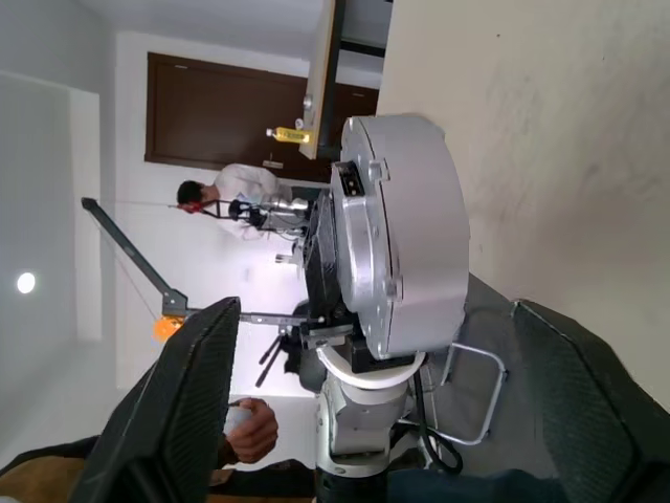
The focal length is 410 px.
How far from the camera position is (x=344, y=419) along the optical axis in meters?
0.252

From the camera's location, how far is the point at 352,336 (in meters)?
0.199

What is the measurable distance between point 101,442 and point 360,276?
0.079 m

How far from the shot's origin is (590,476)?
71 mm

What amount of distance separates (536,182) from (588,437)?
20.0 cm

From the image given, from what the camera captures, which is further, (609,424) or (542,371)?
(542,371)

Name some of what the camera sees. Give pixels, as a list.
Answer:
- person (237, 189)

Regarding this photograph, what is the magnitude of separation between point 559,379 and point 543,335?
0.011m

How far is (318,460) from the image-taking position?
11.57 inches

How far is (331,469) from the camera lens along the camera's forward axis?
0.287 m

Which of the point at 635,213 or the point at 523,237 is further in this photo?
the point at 523,237

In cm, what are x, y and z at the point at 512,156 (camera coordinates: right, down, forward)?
(11.6, -5.9, 26.6)

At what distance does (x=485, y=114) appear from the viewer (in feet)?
0.981

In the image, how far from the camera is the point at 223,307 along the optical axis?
0.320 ft

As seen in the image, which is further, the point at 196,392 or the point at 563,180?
the point at 563,180

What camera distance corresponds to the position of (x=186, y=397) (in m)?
0.069

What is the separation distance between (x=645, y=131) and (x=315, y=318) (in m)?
0.169

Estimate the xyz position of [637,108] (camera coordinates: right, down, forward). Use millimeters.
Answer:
(135, -62, 182)
